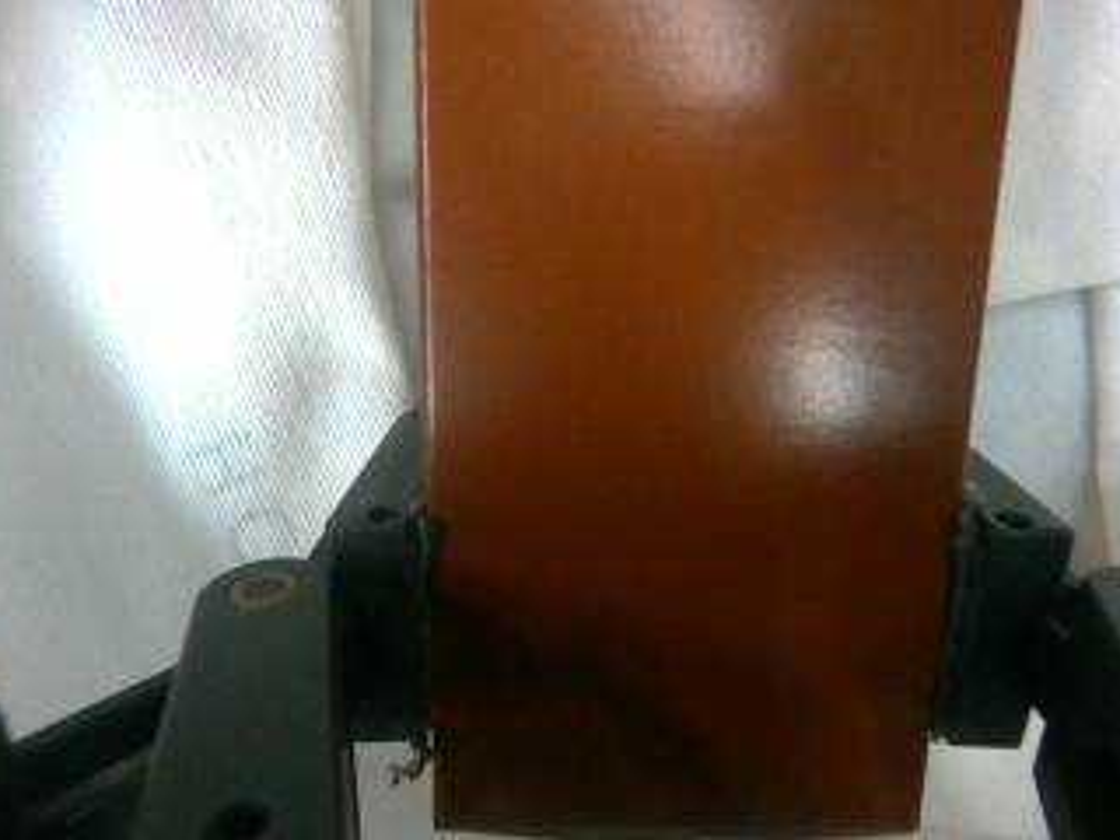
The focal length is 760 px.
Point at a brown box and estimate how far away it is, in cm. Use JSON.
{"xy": [708, 351], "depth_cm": 7.6}
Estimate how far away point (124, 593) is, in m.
0.103
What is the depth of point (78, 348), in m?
0.099
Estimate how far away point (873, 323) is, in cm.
7.5
